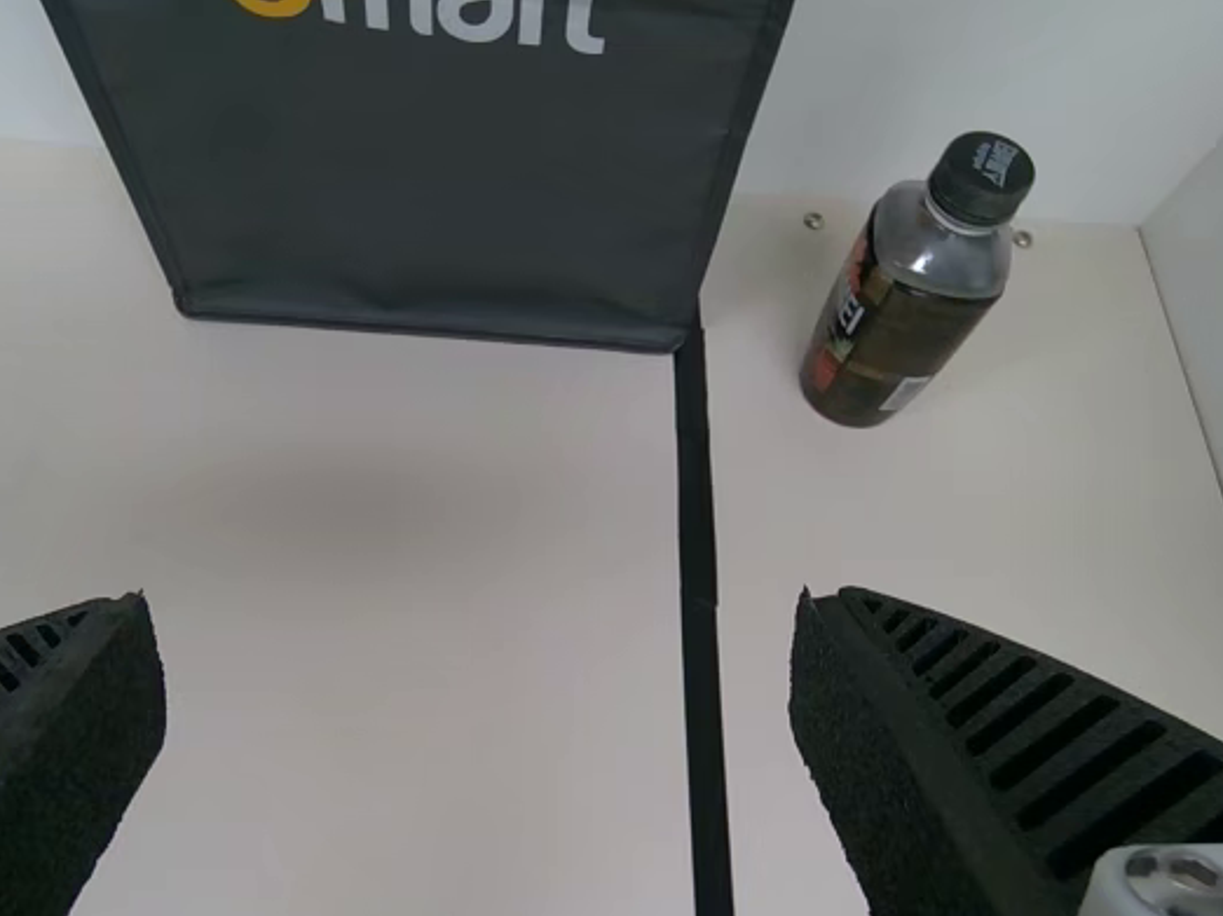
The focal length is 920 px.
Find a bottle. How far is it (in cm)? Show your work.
Position in the image: (912, 291)
Endpoints: (849, 427), (995, 136)
Apparent size = sqrt((995 - 849)^2 + (427 - 136)^2) = 326 px
Actual size: about 16.6 cm
Depth = focal length * actual size / apparent size = 920 * 16.6 / 326 = 46.8 cm
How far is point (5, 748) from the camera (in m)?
0.082
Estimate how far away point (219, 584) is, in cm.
46.1
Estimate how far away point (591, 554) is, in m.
0.482
